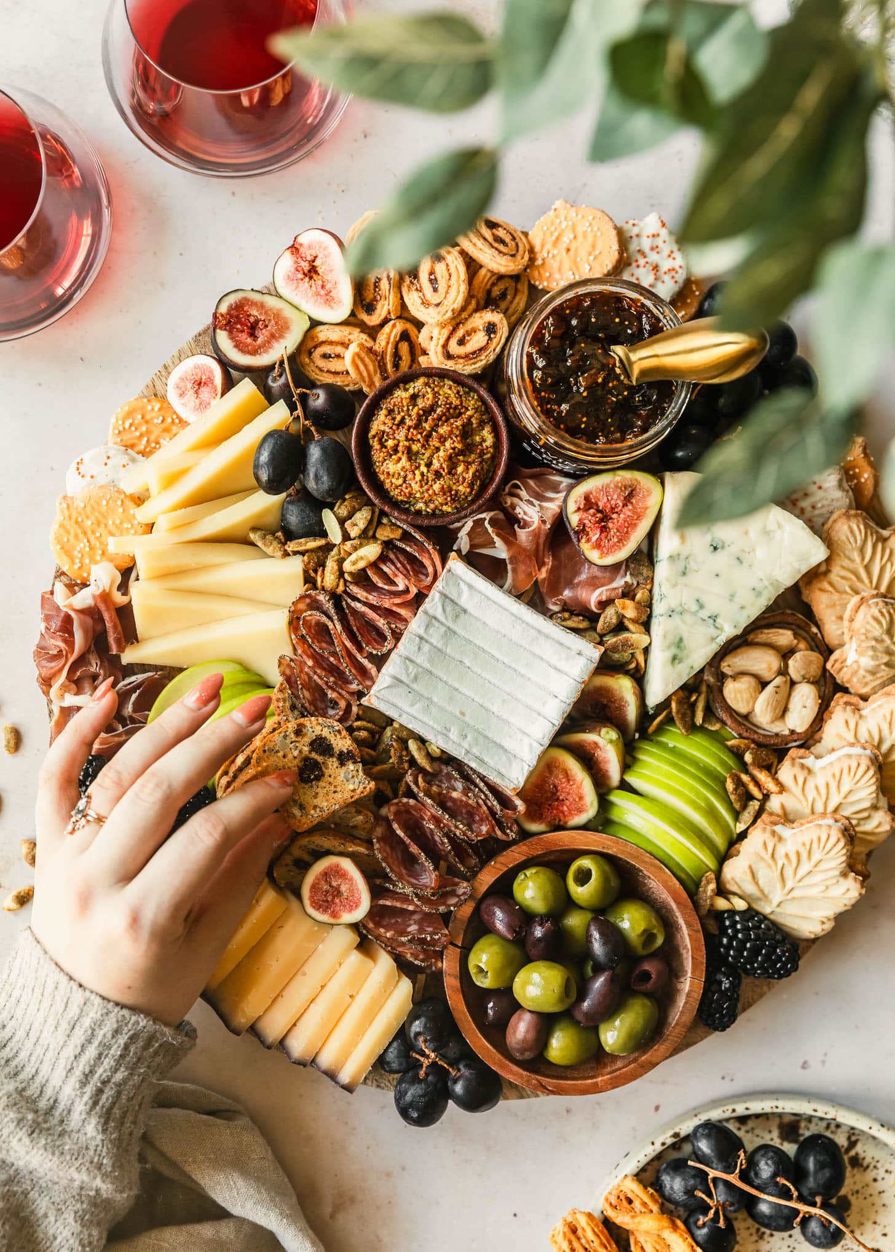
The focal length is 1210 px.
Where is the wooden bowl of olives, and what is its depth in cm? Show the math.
Position in the image: (574, 963)
Opposite edges: (534, 1091), (612, 838)
Span in pixels = sqrt((612 - 534)^2 + (1091 - 838)^2) = 265 px
Real span: about 10.8 cm
Distance = focal length * real span / span in pixels = 1210 * 10.8 / 265 = 49.3 cm
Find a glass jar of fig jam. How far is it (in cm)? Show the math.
Position in the image: (587, 376)
Opposite edges: (574, 471), (602, 278)
Span in pixels = sqrt((602 - 574)^2 + (471 - 278)^2) = 195 px
Real span: about 7.8 cm
Distance = focal length * real span / span in pixels = 1210 * 7.8 / 195 = 48.4 cm
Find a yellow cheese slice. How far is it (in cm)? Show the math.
Position in the image: (219, 644)
Opposite edges: (122, 653), (289, 639)
Span in pixels = sqrt((289 - 122)^2 + (653 - 639)^2) = 168 px
Real span: about 7.1 cm
Distance = focal length * real span / span in pixels = 1210 * 7.1 / 168 = 51.1 cm
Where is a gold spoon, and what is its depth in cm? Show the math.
Position in the image: (693, 353)
Opposite edges: (618, 362), (766, 346)
Span in pixels = sqrt((766 - 618)^2 + (362 - 346)^2) = 149 px
Real span: about 5.6 cm
Distance = focal length * real span / span in pixels = 1210 * 5.6 / 149 = 45.5 cm
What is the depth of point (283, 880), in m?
0.51
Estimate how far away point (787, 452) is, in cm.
24.6
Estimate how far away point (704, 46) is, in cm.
22.8
